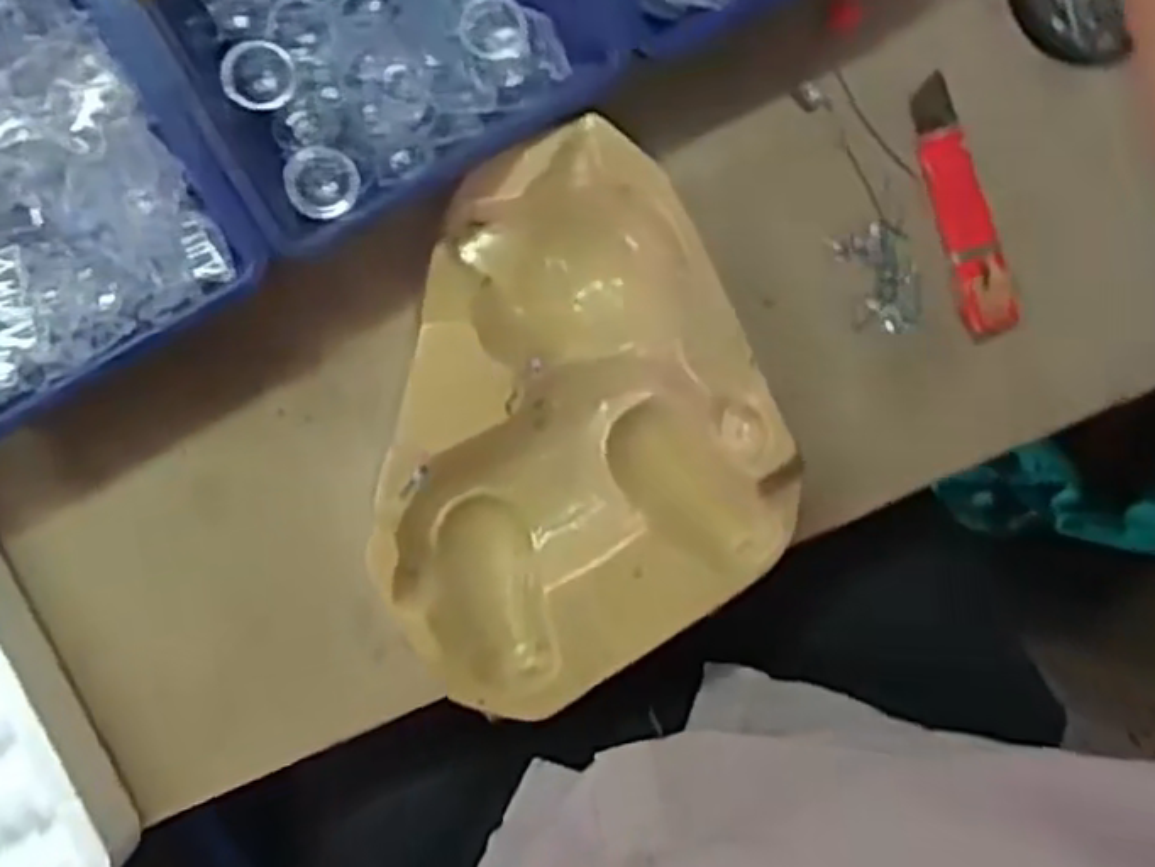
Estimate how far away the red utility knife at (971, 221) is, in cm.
43.7
